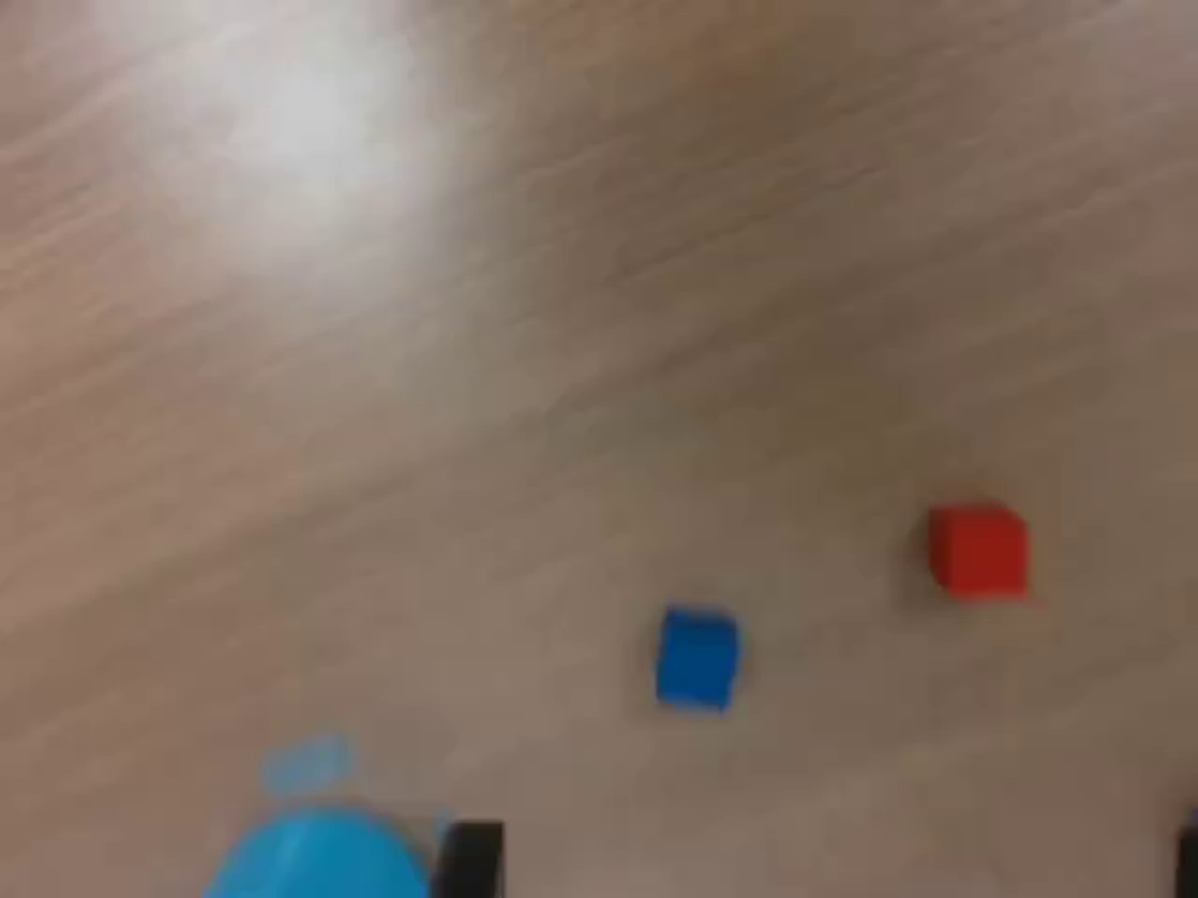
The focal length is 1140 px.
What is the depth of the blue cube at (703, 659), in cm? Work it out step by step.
Real size ≈ 2.6 cm
Edge pixels: (660, 655), (738, 663)
Apparent size = √((738 − 660)² + (663 − 655)²) = 78 px
Distance = focal length × real size ÷ apparent size = 1140 × 2.6 ÷ 78 = 38.0 cm
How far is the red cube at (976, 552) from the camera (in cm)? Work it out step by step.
Real size ≈ 3.2 cm
Edge pixels: (931, 552), (1028, 552)
Apparent size = 1028 − 931 = 97 px
Distance = focal length × real size ÷ apparent size = 1140 × 3.2 ÷ 97 = 37.6 cm
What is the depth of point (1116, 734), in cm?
41.7
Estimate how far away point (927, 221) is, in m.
0.385
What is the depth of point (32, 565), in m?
0.414
